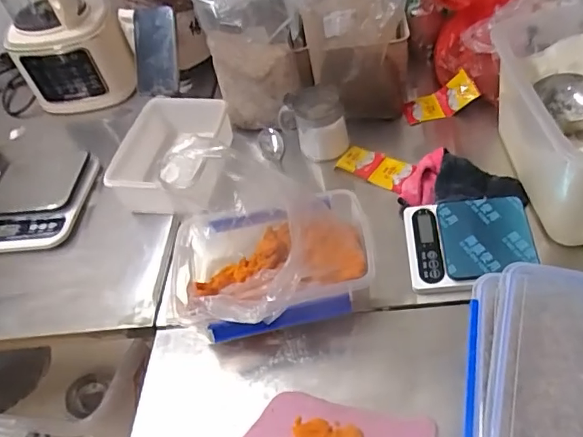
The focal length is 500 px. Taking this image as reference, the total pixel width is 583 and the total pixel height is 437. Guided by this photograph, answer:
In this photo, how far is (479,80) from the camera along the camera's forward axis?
86.8 centimetres

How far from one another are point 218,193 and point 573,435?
52.5 cm

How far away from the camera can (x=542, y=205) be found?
700mm

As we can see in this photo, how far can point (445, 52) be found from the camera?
919 mm

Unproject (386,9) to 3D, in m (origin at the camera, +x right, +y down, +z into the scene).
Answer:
(0.157, -0.339, 0.799)

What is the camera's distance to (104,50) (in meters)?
1.033

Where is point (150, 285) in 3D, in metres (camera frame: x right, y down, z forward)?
(-0.196, 0.096, 0.763)

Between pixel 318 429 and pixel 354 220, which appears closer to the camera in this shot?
pixel 318 429

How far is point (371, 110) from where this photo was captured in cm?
90.9

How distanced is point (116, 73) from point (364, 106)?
50.0 cm

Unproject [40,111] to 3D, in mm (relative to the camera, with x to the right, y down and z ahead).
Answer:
(-502, -219, 1125)

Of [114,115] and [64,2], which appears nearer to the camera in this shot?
[64,2]

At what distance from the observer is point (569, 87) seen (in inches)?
28.22

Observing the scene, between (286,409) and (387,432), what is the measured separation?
0.121 meters

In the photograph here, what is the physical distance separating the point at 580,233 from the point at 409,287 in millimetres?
254

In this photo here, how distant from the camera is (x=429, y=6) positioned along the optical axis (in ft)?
3.062

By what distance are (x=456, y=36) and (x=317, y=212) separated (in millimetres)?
469

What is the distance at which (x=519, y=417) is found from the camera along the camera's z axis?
484mm

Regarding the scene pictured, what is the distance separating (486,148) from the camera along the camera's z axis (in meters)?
0.869

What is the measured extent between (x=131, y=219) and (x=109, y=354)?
0.646 meters

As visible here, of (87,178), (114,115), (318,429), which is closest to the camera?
(318,429)

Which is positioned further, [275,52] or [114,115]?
[114,115]

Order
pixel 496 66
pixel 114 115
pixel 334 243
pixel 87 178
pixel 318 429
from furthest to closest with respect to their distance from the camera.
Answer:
pixel 114 115
pixel 87 178
pixel 496 66
pixel 334 243
pixel 318 429
